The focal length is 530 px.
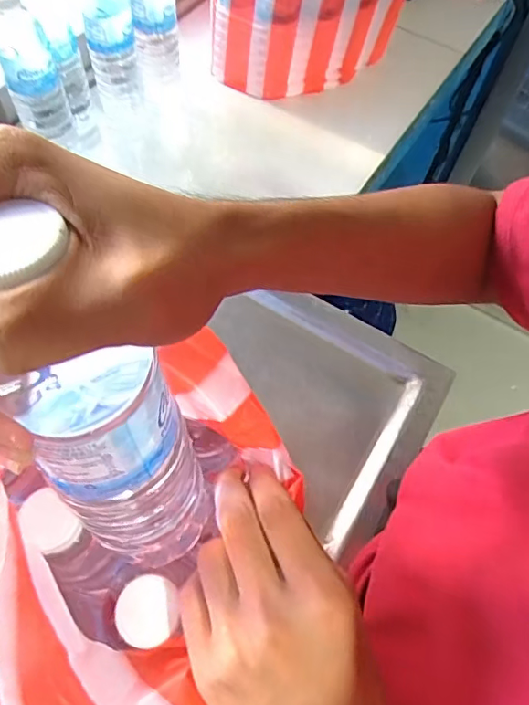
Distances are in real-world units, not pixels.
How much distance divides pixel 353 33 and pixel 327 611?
2.527 ft

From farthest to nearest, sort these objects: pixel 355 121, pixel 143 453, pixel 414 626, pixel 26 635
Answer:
1. pixel 355 121
2. pixel 414 626
3. pixel 26 635
4. pixel 143 453

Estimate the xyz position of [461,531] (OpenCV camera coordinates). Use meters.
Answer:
(0.110, 0.099, 0.302)

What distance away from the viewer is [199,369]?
266 mm

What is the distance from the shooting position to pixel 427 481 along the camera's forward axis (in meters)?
0.36

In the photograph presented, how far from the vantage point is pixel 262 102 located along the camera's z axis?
2.530 ft

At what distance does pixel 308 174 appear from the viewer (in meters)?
0.72

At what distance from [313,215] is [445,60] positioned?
820 millimetres

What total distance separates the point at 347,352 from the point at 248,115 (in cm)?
41.3

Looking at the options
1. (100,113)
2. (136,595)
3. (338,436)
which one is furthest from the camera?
(100,113)

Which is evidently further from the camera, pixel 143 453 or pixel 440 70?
pixel 440 70

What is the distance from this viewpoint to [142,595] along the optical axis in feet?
0.84

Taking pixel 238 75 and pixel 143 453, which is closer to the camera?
pixel 143 453

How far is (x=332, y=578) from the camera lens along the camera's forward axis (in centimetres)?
22.0

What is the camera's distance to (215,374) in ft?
0.88

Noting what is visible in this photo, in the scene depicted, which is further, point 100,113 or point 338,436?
point 100,113

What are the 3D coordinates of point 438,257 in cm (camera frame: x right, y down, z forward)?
(9.6, -5.3, 29.5)

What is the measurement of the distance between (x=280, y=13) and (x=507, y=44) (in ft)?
2.05

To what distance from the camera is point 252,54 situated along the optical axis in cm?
71.6

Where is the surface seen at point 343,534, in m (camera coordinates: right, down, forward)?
(0.068, 0.156, 0.462)

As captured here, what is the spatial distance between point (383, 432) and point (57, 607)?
0.34m

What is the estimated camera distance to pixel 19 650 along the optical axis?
21.8 centimetres

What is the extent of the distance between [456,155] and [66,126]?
3.506ft
